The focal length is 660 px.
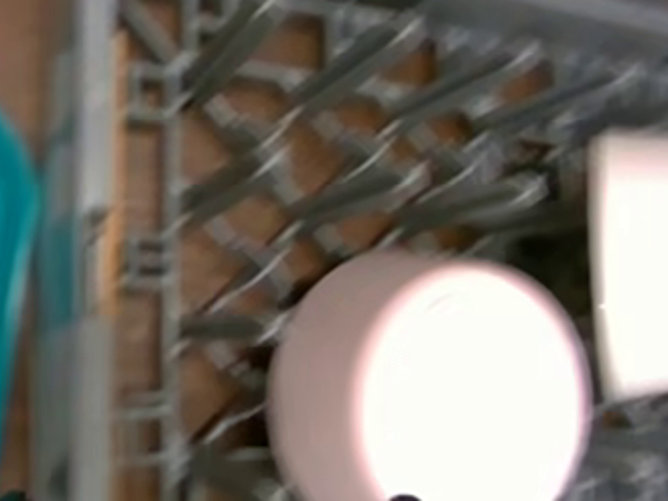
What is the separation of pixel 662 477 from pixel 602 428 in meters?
0.05

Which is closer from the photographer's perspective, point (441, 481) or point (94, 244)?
point (94, 244)

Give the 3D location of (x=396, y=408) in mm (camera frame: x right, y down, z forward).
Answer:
(20, 52, 222)

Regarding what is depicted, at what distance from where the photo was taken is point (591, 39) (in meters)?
0.36

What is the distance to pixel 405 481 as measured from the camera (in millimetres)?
221

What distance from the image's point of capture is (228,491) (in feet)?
0.87

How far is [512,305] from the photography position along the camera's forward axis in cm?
24.7

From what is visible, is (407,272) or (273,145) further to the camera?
(273,145)

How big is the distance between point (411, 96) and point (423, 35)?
0.115 ft

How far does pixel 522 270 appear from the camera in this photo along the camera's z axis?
34.7cm

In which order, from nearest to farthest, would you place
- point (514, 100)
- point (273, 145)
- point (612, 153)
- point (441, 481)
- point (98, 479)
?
point (98, 479) → point (441, 481) → point (612, 153) → point (273, 145) → point (514, 100)

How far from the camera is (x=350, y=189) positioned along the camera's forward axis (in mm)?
257

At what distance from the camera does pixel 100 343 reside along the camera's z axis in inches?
6.55

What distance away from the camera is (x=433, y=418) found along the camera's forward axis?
0.23m

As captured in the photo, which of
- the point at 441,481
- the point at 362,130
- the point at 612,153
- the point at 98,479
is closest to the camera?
the point at 98,479

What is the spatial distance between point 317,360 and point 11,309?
0.12 meters

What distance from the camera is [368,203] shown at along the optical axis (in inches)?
10.02

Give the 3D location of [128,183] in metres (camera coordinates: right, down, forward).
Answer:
(-0.087, -0.029, 0.271)

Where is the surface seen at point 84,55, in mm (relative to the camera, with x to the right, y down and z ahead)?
(-69, -54, 176)

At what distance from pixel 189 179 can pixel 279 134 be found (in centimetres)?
4.9

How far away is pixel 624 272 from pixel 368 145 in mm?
116

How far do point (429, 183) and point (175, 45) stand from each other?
13.9cm

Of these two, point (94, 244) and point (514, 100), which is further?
point (514, 100)
